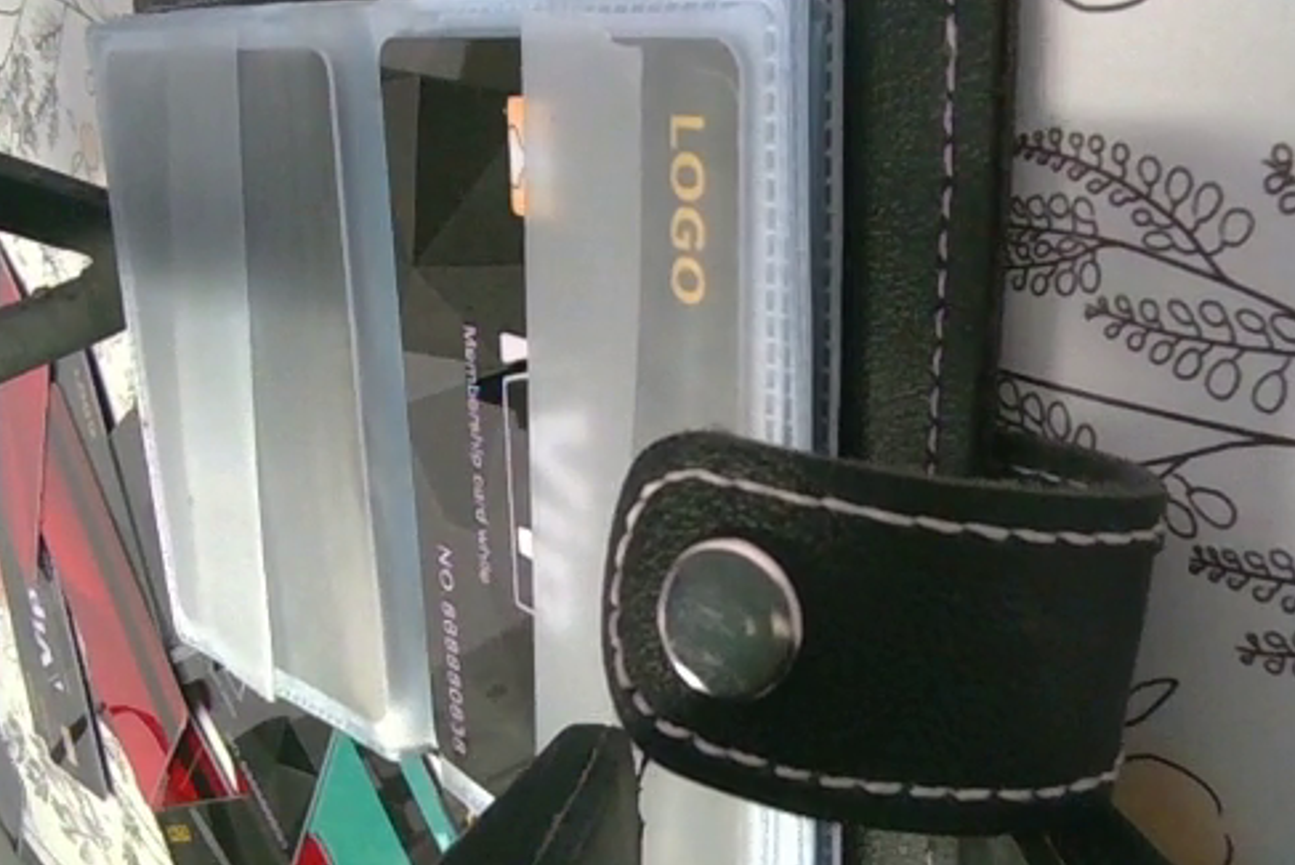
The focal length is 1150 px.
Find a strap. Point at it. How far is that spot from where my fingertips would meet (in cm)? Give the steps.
Where the fingertips would meet: pixel (812, 781), depth ~ 9.5 cm
Strap: pixel (873, 618), depth ~ 6.8 cm
Forward = object depth - fingertip depth = 6.8 - 9.5 = -2.7 cm
Right of the fingertips ~ 0.3 cm
Down from the fingertips ~ -1.9 cm
Distance = sqrt(forward**2 + right**2 + down**2) = sqrt((-2.7)**2 + 0.3**2 + (-1.9)**2) = 3.3 cm
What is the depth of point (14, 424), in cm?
29.0
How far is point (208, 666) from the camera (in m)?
0.223
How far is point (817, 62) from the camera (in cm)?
8.6
